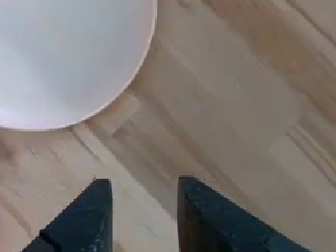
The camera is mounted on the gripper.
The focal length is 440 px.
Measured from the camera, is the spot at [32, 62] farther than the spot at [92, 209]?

yes

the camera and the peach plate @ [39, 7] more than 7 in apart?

yes

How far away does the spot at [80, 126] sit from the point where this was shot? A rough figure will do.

14 in

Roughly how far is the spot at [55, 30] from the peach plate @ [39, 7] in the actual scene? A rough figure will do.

1 in

